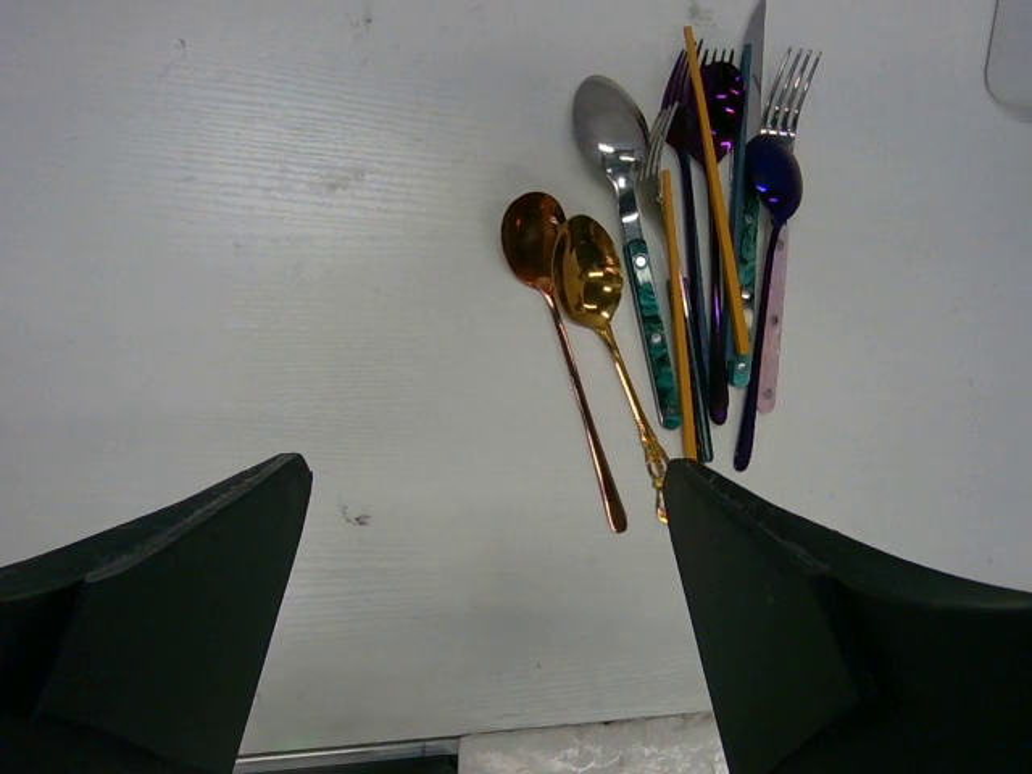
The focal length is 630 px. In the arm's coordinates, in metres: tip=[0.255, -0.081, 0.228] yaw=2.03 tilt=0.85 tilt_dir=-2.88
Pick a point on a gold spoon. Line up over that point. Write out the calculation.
Gold spoon: pixel (532, 221)
Spot straight below the gripper: (418, 404)
Gap right in the image ≈ 0.057 m
Gap up in the image ≈ 0.098 m
Image right, in the arm's axes = (cos(yaw), sin(yaw)) = (cos(2.03), sin(2.03)) = (-0.443, 0.896)
Image up, in the arm's axes = (-sin(yaw), cos(yaw)) = (-0.896, -0.443)
Move = gap right × image right + gap up × image up = 0.057 × (-0.443, 0.896) + 0.098 × (-0.896, -0.443) = (-0.113, 0.008) m
Target = tip + move = (0.255, -0.081) + (-0.113, 0.008) = (0.142, -0.073) m
Distance to move = √((-0.113)² + 0.008²) = 0.113 m
Lined up before moving (within 0.02 m)? 0.113 ≥ 0.02, so no
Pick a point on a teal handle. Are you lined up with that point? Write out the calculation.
Teal handle: pixel (636, 250)
Spot straight below the gripper: (418, 404)
Gap right in the image ≈ 0.124 m
Gap up in the image ≈ 0.088 m
Image right, in the arm's axes = (cos(yaw), sin(yaw)) = (cos(2.03), sin(2.03)) = (-0.443, 0.896)
Image up, in the arm's axes = (-sin(yaw), cos(yaw)) = (-0.896, -0.443)
Move = gap right × image right + gap up × image up = 0.124 × (-0.443, 0.896) + 0.088 × (-0.896, -0.443) = (-0.134, 0.072) m
Target = tip + move = (0.255, -0.081) + (-0.134, 0.072) = (0.121, -0.009) m
Distance to move = √((-0.134)² + 0.072²) = 0.152 m
Lined up (within 0.02 m)? 0.152 ≥ 0.02, so no
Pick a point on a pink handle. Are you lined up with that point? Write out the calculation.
Pink handle: pixel (776, 310)
Spot straight below the gripper: (418, 404)
Gap right in the image ≈ 0.218 m
Gap up in the image ≈ 0.056 m
Image right, in the arm's axes = (cos(yaw), sin(yaw)) = (cos(2.03), sin(2.03)) = (-0.443, 0.896)
Image up, in the arm's axes = (-sin(yaw), cos(yaw)) = (-0.896, -0.443)
Move = gap right × image right + gap up × image up = 0.218 × (-0.443, 0.896) + 0.056 × (-0.896, -0.443) = (-0.147, 0.171) m
Target = tip + move = (0.255, -0.081) + (-0.147, 0.171) = (0.108, 0.090) m
Distance to move = √((-0.147)² + 0.171²) = 0.225 m
Lined up (within 0.02 m)? 0.225 ≥ 0.02, so no
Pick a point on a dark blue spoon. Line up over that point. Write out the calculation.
Dark blue spoon: pixel (771, 168)
Spot straight below the gripper: (418, 404)
Gap right in the image ≈ 0.204 m
Gap up in the image ≈ 0.138 m
Image right, in the arm's axes = (cos(yaw), sin(yaw)) = (cos(2.03), sin(2.03)) = (-0.443, 0.896)
Image up, in the arm's axes = (-sin(yaw), cos(yaw)) = (-0.896, -0.443)
Move = gap right × image right + gap up × image up = 0.204 × (-0.443, 0.896) + 0.138 × (-0.896, -0.443) = (-0.214, 0.122) m
Target = tip + move = (0.255, -0.081) + (-0.214, 0.122) = (0.041, 0.041) m
Distance to move = √((-0.214)² + 0.122²) = 0.246 m
Lined up before moving (within 0.02 m)? 0.246 ≥ 0.02, so no
